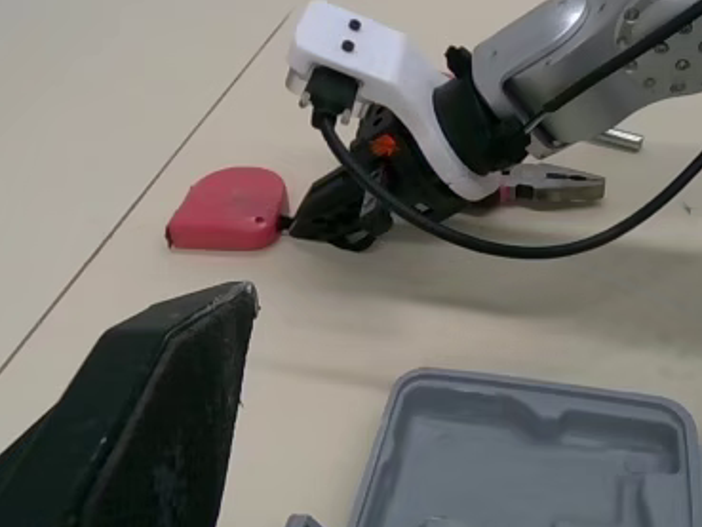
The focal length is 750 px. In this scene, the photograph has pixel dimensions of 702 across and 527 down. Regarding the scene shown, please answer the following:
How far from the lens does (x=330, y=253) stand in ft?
1.333

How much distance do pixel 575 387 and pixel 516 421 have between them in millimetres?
27

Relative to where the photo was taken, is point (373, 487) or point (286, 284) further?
point (286, 284)

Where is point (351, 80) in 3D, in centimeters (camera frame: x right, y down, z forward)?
(0.1, -7.7, 32.0)

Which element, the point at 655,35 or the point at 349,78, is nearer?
the point at 655,35

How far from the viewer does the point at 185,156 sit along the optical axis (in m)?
0.498

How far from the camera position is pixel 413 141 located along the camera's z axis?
345 mm

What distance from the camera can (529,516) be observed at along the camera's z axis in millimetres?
268

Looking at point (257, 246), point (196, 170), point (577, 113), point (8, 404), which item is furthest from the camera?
point (196, 170)

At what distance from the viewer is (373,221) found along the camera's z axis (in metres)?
0.384

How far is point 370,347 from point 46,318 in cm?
16.8

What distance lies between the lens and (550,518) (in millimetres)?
266

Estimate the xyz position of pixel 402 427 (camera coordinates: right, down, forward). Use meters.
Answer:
(0.021, 0.065, 0.298)

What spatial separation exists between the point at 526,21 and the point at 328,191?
131mm

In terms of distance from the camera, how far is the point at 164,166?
493 millimetres

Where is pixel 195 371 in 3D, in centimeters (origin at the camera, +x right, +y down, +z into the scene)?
(-1.6, 1.1, 8.2)

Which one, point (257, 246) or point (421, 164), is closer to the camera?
point (421, 164)

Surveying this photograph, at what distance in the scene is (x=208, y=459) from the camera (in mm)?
85

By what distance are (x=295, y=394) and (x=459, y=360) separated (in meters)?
0.073

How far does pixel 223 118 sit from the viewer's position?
529 mm

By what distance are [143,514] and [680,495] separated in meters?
0.231

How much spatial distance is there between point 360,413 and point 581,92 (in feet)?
0.533

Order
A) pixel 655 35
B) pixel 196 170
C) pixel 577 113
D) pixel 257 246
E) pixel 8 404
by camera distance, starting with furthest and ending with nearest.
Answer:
pixel 196 170, pixel 257 246, pixel 8 404, pixel 577 113, pixel 655 35
